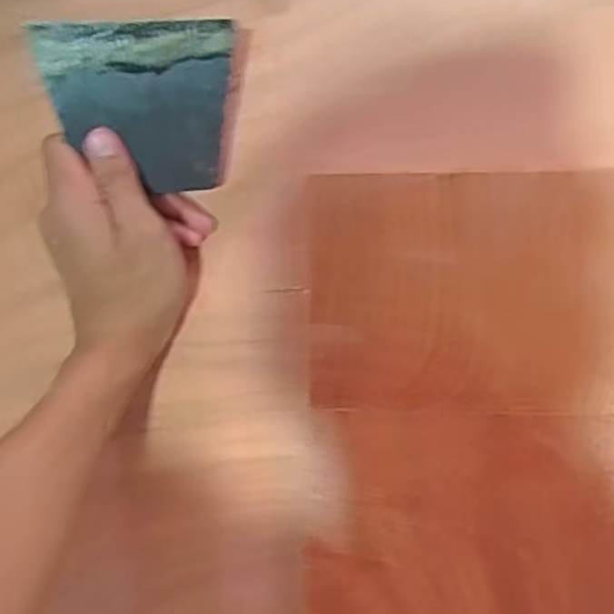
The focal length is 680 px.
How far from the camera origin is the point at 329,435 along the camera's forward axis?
40.6cm

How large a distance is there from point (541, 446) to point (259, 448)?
168mm

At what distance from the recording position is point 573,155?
384 mm

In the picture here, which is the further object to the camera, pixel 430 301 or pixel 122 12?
pixel 122 12

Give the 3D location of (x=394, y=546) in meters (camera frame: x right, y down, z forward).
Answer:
(0.052, 0.142, 0.401)

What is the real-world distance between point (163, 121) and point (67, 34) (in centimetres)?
6.6

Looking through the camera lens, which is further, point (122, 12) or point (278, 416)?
point (122, 12)

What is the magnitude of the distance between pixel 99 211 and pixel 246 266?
92mm

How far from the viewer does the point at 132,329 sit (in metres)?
0.38

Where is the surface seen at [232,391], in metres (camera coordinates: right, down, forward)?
(-0.046, 0.053, 0.424)

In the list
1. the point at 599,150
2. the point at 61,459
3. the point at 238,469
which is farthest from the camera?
the point at 238,469

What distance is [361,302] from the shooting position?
401 mm

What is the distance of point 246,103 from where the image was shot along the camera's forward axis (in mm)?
430

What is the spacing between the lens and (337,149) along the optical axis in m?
0.41

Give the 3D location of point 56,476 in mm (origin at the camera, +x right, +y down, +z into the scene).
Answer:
(-119, 81, 332)

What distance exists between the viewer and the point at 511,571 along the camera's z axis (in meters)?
0.39

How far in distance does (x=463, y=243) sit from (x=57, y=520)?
0.853 ft

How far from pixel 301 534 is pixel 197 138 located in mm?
247

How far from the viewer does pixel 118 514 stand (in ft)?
1.42

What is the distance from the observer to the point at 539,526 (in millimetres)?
388

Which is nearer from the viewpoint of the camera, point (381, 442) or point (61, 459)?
point (61, 459)

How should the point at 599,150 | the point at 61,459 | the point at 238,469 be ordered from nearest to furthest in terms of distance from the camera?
1. the point at 61,459
2. the point at 599,150
3. the point at 238,469

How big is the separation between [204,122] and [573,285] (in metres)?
0.24
